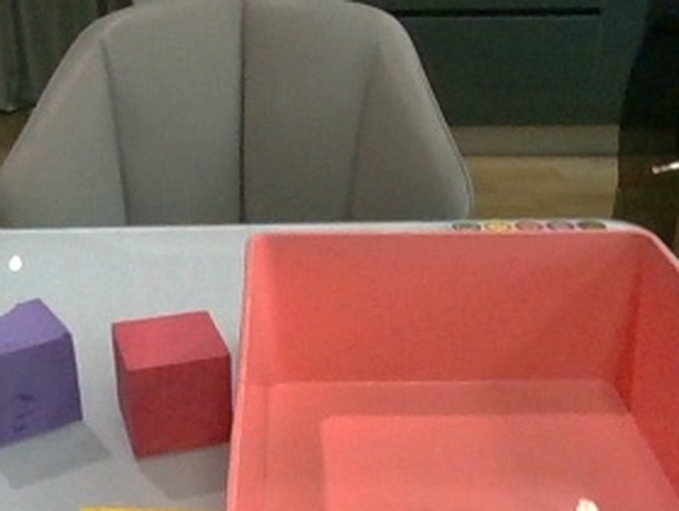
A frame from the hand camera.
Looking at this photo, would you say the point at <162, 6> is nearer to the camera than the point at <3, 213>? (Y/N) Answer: N.
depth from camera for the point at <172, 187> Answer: I'd estimate 42.2 inches.
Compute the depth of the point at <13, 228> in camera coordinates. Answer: The depth is 34.2 inches.
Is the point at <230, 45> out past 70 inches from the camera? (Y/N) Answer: N.
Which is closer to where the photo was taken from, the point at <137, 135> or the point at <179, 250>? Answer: Going with the point at <179, 250>.
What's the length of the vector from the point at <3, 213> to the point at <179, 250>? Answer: That's roughly 8.5 inches.
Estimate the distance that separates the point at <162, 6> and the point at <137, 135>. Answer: About 5.8 inches, straight-line.
